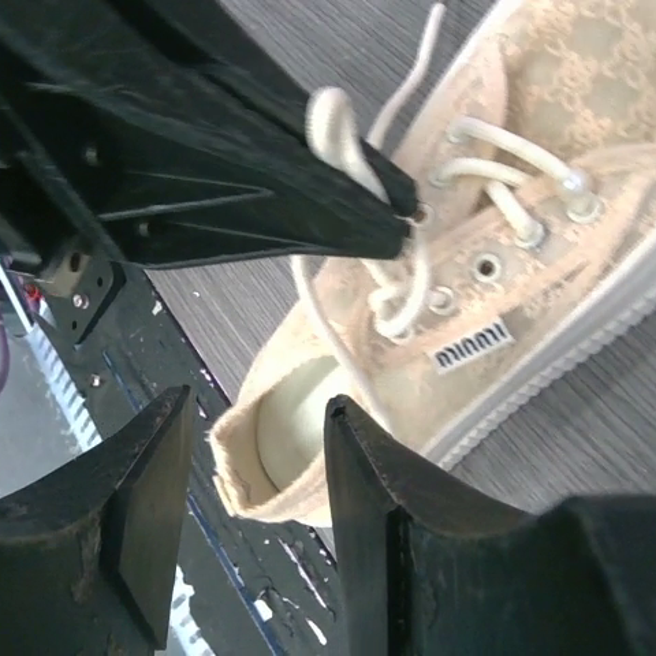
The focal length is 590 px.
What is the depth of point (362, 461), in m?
0.10
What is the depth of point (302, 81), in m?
0.29
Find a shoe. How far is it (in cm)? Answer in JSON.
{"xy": [602, 137], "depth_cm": 17.8}
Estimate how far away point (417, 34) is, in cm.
24.9
